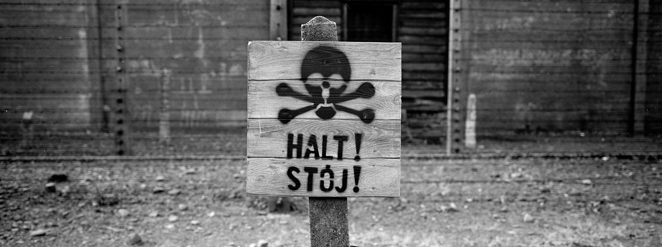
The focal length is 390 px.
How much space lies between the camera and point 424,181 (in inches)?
154

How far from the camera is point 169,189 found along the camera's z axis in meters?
3.71

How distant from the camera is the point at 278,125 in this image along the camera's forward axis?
5.47ft

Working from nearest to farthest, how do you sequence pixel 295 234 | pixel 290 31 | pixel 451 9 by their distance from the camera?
pixel 295 234
pixel 451 9
pixel 290 31

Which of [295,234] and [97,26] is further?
[97,26]

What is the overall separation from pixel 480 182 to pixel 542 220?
90 cm

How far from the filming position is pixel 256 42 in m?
1.66

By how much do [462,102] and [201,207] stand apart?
623cm

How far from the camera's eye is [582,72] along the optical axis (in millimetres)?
8805

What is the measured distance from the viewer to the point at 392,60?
5.46ft

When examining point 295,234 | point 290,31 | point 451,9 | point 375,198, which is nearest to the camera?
point 295,234

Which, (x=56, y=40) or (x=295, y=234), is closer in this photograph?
(x=295, y=234)

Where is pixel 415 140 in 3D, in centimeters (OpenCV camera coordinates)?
(157, 33, 721)

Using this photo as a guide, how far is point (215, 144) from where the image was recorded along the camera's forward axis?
6.54 metres

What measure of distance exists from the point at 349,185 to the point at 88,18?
8868 millimetres

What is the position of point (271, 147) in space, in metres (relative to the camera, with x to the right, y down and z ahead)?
(-0.26, 0.10, 1.67)

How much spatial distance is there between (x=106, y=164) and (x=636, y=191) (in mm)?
5650

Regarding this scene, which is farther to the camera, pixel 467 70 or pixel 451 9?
pixel 467 70

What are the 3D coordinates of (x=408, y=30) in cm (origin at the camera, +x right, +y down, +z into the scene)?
(155, -186, 772)

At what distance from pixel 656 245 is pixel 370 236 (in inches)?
77.1

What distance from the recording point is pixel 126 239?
2744mm

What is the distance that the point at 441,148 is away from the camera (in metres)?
6.48

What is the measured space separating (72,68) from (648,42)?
1247 cm
